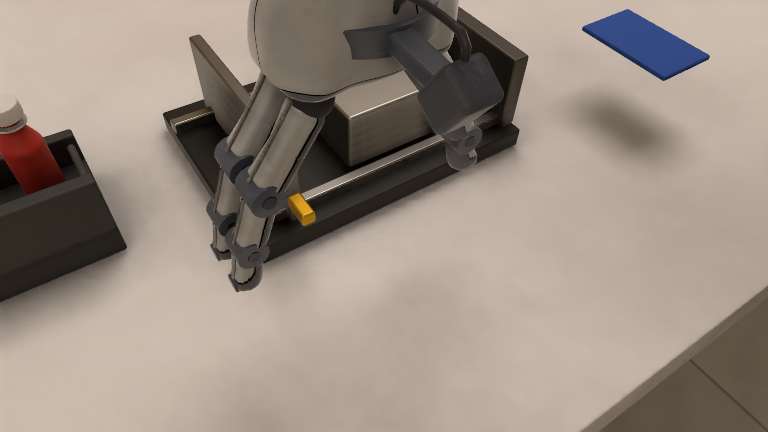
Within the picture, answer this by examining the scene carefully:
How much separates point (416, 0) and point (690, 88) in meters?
0.480

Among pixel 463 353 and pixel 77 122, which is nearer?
pixel 463 353

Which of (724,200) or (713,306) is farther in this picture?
(724,200)

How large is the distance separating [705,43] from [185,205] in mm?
564

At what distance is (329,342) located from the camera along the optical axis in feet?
1.229

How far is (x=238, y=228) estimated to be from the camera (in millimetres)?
266

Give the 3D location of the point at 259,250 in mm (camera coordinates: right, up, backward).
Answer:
(-59, -16, -274)

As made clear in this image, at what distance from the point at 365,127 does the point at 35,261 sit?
242mm

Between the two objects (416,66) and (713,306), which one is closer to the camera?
(416,66)

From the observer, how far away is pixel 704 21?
0.659 m

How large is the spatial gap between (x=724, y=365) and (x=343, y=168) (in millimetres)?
1121

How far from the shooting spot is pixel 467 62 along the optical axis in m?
0.186

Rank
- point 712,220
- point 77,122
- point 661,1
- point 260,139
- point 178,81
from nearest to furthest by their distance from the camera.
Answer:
point 260,139, point 712,220, point 77,122, point 178,81, point 661,1

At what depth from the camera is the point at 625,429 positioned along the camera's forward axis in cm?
111.8

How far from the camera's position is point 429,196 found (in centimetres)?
46.4

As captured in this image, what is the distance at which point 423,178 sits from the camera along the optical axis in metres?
0.458

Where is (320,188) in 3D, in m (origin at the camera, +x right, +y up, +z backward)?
(-0.047, 0.020, -0.427)

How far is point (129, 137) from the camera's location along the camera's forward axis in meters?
0.499

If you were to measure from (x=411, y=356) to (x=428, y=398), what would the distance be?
0.097ft

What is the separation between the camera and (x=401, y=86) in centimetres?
44.6

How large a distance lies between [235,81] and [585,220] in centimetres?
28.5

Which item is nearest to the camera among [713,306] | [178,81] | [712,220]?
[713,306]

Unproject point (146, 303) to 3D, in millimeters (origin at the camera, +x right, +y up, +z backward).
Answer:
(-160, -59, -390)
